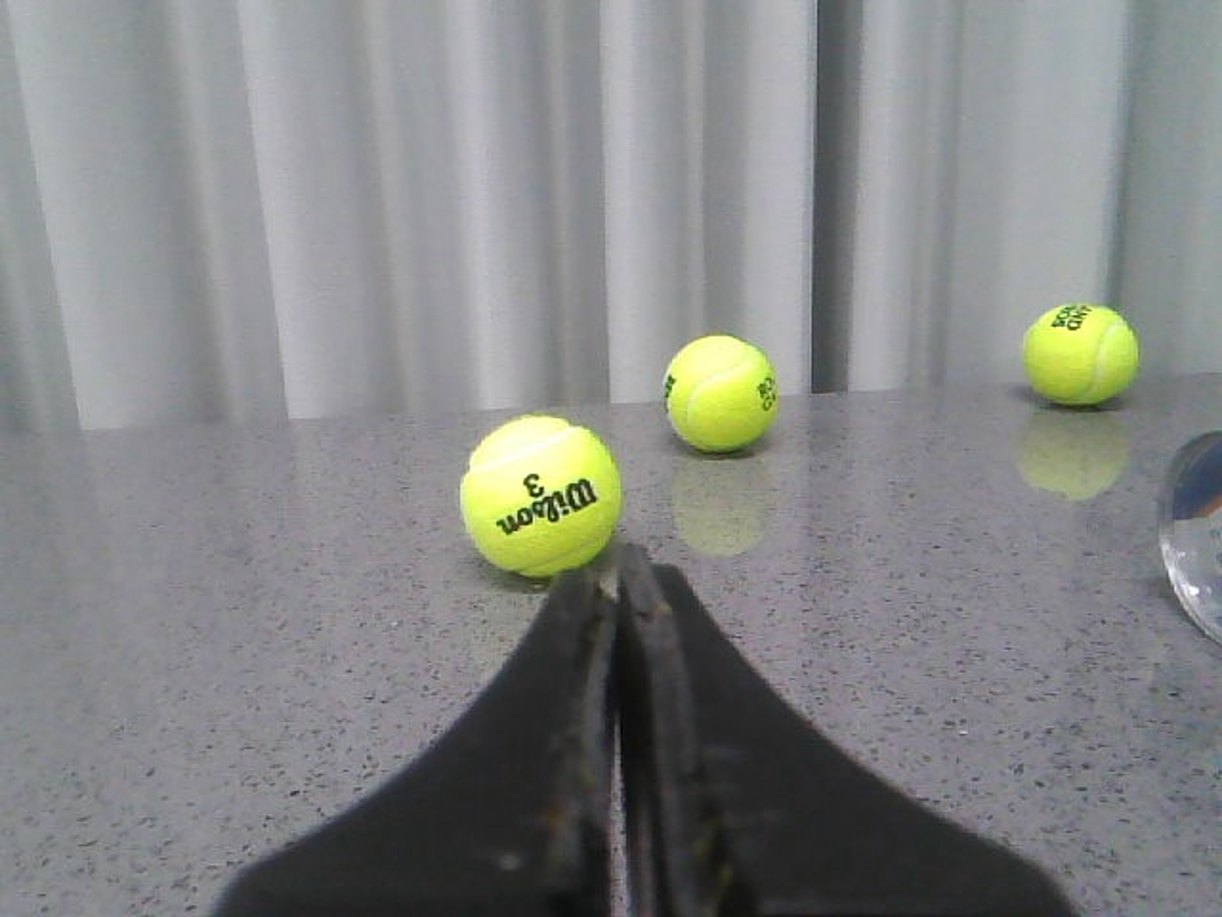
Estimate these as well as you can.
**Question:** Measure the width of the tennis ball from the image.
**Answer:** 2.6 inches.

